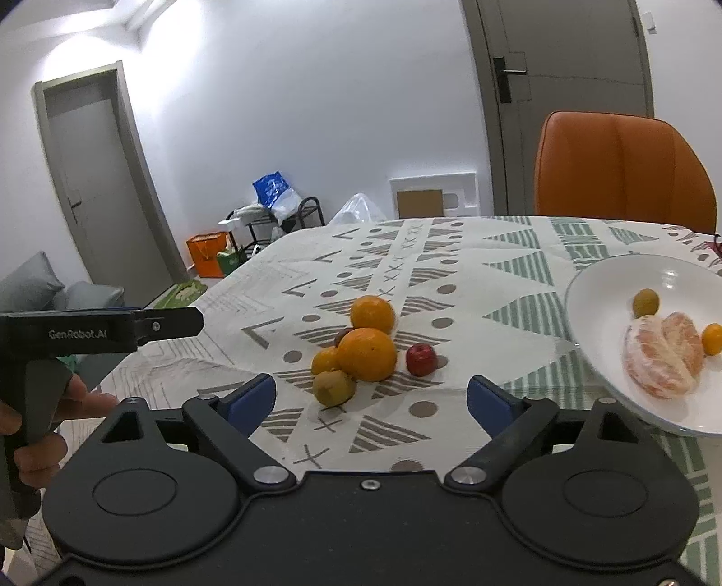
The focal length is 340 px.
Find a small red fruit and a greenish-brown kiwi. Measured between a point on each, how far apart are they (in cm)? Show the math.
Small red fruit: pixel (421, 359), depth ~ 23.6 cm
Greenish-brown kiwi: pixel (334, 387), depth ~ 22.6 cm
Difference in the image plane ~ 6.4 cm
Depth difference = 23.6 - 22.6 = 1.0 cm
Total distance = sqrt(difference in the image plane**2 + depth difference**2) = sqrt(6.4**2 + 1.0**2) = 6.5 cm
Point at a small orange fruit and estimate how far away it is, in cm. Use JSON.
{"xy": [326, 361], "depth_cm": 25.0}
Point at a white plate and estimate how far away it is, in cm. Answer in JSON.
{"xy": [590, 288], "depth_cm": 23.4}
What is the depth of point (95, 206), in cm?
181.7
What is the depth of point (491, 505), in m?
0.05
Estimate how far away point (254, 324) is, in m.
0.34
